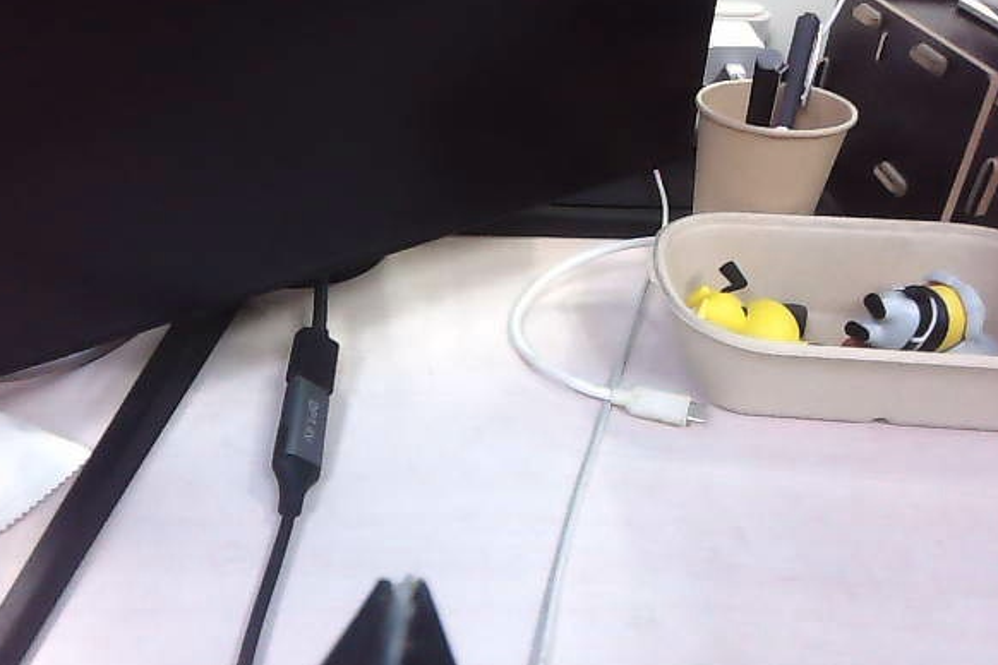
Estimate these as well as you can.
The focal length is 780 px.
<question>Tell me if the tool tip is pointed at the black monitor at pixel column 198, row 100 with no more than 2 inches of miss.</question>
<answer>no</answer>
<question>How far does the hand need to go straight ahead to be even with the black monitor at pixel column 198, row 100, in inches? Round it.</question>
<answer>roughly 8 inches</answer>
